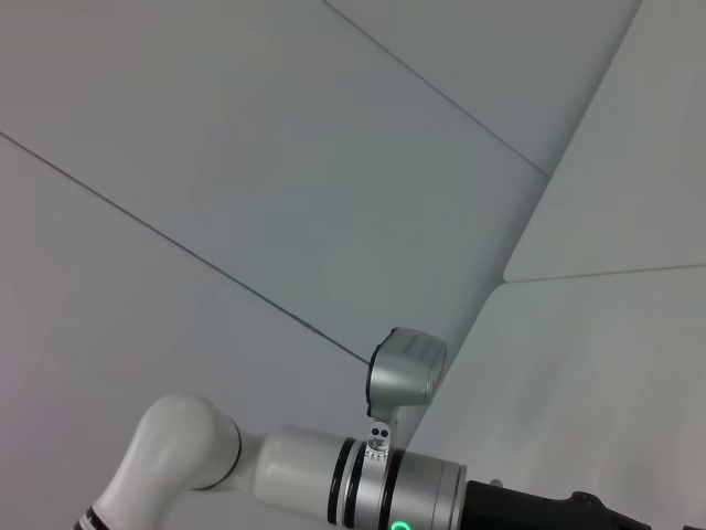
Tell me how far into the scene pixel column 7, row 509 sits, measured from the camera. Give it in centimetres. 78.8 centimetres
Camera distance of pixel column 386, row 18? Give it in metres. 0.943 metres
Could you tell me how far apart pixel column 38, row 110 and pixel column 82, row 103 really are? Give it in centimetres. 5.1 centimetres
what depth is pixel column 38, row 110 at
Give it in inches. 31.9 inches
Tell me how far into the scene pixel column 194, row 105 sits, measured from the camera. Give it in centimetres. 86.2 centimetres
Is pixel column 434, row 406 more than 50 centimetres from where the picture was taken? yep
